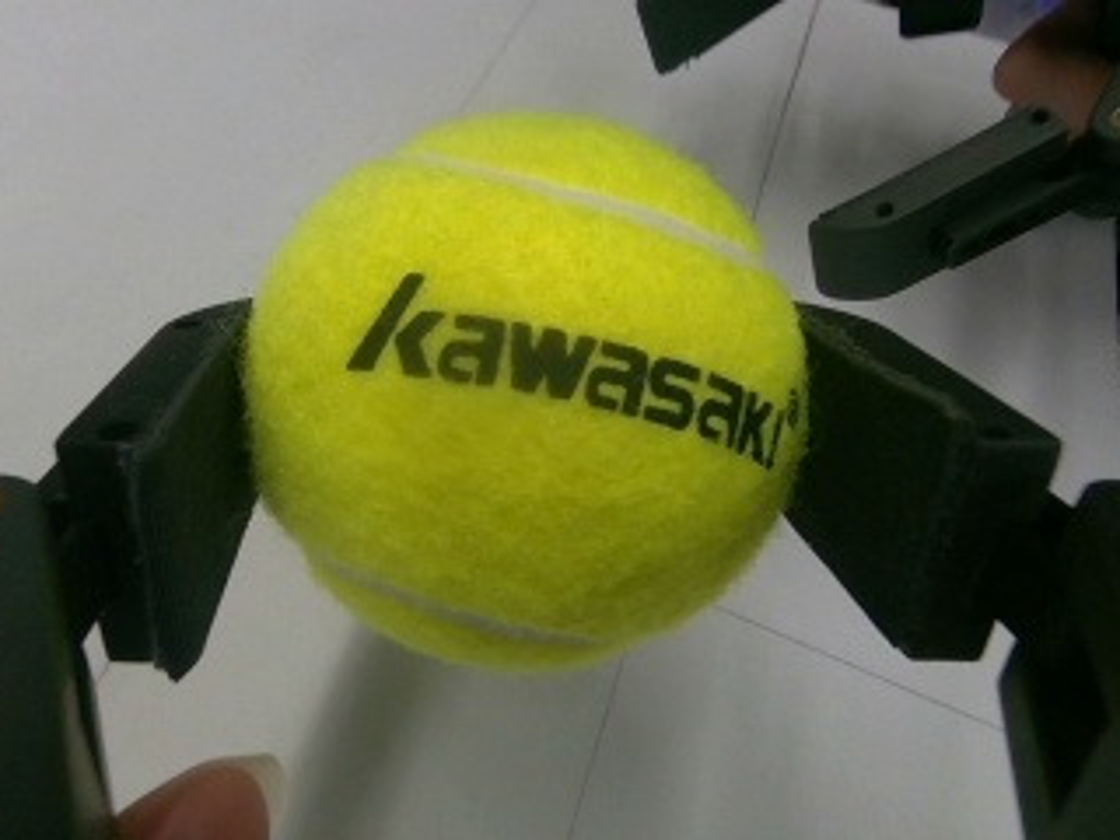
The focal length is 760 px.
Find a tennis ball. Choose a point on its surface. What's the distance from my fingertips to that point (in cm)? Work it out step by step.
Where the fingertips would meet: at (498, 387), depth ≈ 10.8 cm
Tennis ball: at (523, 351), depth ≈ 6.1 cm
Ahead = object depth - fingertip depth = 6.1 - 10.8 = -4.7 cm
Right of the fingertips ≈ 0.0 cm
Down from the fingertips ≈ -0.1 cm
Straight-line distance = sqrt(ahead^2 + right^2 + down^2) = sqrt((-4.7)^2 + 0.0^2 + (-0.1)^2) = 4.7 cm
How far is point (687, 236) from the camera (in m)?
0.066
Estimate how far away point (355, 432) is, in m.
0.064
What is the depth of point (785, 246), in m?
0.220
